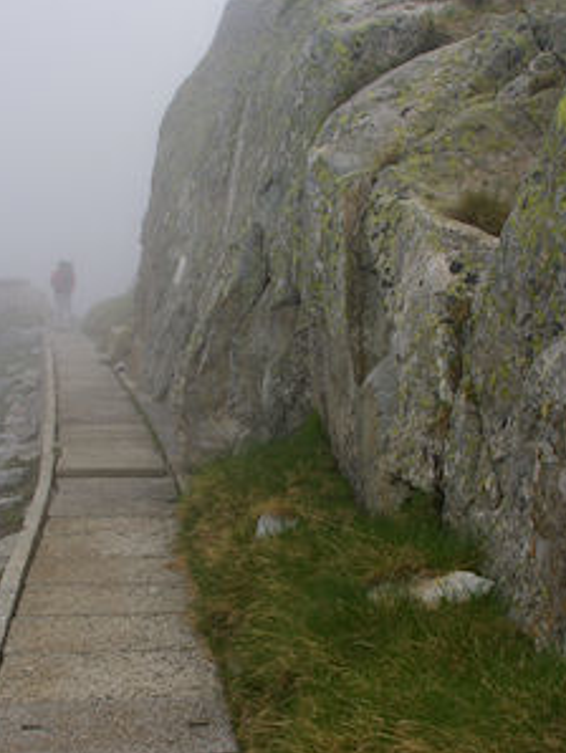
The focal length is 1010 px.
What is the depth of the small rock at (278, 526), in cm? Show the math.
Opposite edges: (254, 526), (297, 525)
Real size ≈ 34.1 cm
Apparent size = √((297 − 254)² + (526 − 525)²) = 43 px
Depth = focal length × real size / apparent size = 1010 × 34.1 / 43 = 801.0 cm
